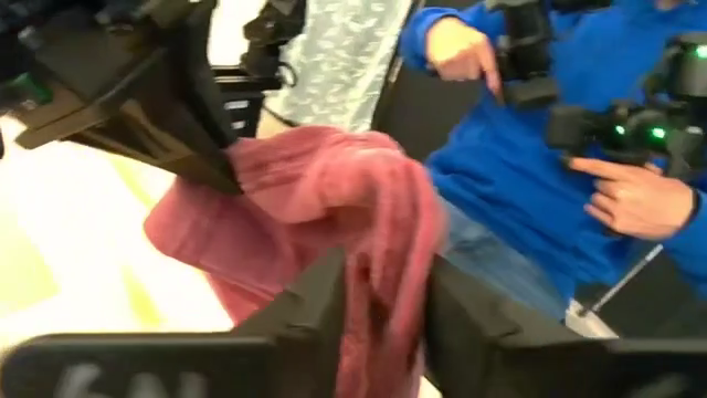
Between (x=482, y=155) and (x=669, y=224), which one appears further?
(x=482, y=155)

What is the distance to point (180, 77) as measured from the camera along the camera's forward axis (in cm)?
13.8

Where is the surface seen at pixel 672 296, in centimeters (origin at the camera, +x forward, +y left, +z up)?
(166.6, -148.9, -44.5)

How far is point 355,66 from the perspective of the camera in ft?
7.258

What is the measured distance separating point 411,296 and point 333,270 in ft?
0.067

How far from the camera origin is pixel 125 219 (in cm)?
34.6

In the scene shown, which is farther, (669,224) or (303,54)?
(303,54)

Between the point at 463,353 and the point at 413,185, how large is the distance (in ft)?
0.134

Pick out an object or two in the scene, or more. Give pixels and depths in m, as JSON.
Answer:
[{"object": "cloth", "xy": [333, 199], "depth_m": 0.111}]

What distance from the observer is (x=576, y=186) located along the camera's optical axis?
600 mm

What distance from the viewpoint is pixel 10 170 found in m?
0.346

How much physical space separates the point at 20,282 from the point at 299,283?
12.07 inches

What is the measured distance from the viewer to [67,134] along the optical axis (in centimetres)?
11.8

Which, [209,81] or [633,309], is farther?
[633,309]

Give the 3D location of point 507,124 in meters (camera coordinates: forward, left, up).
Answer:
(0.655, -0.279, 0.143)

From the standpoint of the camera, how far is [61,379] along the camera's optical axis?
35mm

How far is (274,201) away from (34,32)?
87mm

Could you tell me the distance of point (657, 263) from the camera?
1643mm
